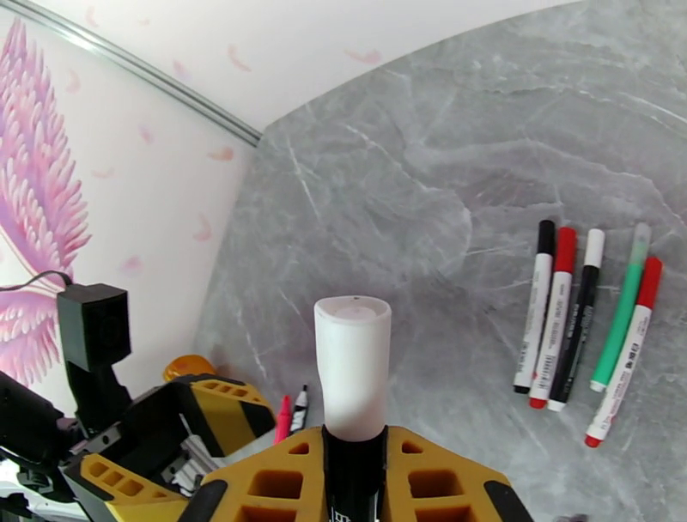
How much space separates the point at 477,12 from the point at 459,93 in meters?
0.16

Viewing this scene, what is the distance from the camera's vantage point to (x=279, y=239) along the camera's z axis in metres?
0.58

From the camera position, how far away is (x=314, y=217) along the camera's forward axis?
20.95 inches

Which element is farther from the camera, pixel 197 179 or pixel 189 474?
pixel 197 179

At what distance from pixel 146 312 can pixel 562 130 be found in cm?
77.7

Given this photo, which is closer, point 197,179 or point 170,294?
point 170,294

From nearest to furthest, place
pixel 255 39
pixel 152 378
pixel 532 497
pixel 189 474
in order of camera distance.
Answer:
pixel 532 497
pixel 189 474
pixel 255 39
pixel 152 378

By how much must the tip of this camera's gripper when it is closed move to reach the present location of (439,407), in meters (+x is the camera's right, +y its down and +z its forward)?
(0.073, 0.078, 0.208)

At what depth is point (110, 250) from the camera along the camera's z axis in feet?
2.02

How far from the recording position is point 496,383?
0.27 metres

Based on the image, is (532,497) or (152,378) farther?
(152,378)

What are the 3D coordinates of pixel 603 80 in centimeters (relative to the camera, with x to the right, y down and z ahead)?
(26.8, -19.6, 27.6)

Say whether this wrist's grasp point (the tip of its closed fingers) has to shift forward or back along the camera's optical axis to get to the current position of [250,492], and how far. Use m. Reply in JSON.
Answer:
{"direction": "back", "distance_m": 0.029}

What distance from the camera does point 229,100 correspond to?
0.74 metres

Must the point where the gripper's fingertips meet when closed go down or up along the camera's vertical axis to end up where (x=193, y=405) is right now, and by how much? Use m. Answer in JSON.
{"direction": "down", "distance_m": 0.048}

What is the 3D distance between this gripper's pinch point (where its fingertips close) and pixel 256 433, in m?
0.15

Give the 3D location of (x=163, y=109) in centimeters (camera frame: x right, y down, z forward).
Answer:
(-43.3, -35.0, 68.6)

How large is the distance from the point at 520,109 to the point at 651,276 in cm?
23.6

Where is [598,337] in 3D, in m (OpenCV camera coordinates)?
(0.186, 0.057, 0.224)

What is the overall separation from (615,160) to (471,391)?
0.806 feet

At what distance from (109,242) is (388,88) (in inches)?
23.95

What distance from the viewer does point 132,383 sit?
0.63 metres

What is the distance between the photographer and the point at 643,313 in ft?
0.63

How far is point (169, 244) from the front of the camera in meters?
0.71

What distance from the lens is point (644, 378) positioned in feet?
0.61

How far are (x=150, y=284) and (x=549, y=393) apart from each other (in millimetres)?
730

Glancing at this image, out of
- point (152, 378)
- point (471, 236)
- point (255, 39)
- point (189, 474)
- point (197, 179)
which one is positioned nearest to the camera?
point (471, 236)
